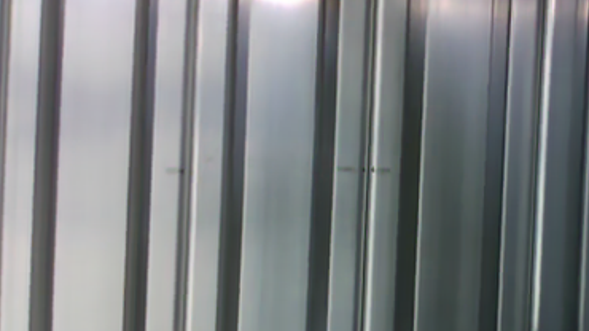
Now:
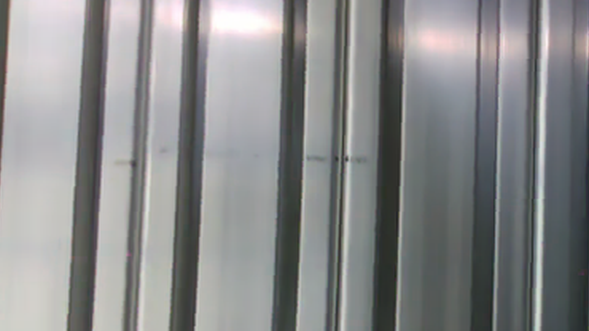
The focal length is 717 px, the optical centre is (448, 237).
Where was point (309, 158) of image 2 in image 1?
[339, 168]
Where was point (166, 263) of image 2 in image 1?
[211, 262]
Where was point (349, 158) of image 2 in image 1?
[374, 168]
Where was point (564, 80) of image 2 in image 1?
[563, 104]
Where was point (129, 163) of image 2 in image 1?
[178, 170]
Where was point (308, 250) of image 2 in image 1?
[337, 251]
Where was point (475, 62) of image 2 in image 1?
[485, 87]
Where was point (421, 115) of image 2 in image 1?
[437, 133]
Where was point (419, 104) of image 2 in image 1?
[436, 123]
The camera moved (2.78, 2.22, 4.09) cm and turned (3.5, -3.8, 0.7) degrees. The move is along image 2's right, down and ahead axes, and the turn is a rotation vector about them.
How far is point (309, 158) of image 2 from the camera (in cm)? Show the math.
Match in image 1: (339, 168)
Lens distortion: small
Corrected for the turn = (339, 168) rotated by (-3.5, 3.8, -0.7) degrees = (387, 213)
Parallax in x = 387 − 309 = 78 px
Pixels from centre = 387 − 448 = -61 px
Depth = (focal length × move right − pixels from centre × move ahead) / parallax = (717 × 2.78 − (-61) × 4.09) / 78 = (1993.26 − (-249.49)) / 78 = 2242.75 / 78 = 28.8 cm
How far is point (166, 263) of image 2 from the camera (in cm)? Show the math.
Match in image 1: (211, 262)
Lens distortion: small
Corrected for the turn = (211, 262) rotated by (-3.5, 3.8, -0.7) degrees = (262, 308)
Parallax in x = 262 − 166 = 96 px
Pixels from centre = 262 − 448 = -186 px
Depth = (focal length × move right − pixels from centre × move ahead) / parallax = (717 × 2.78 − (-186) × 4.09) / 96 = (1993.26 − (-760.74)) / 96 = 2754 / 96 = 28.7 cm
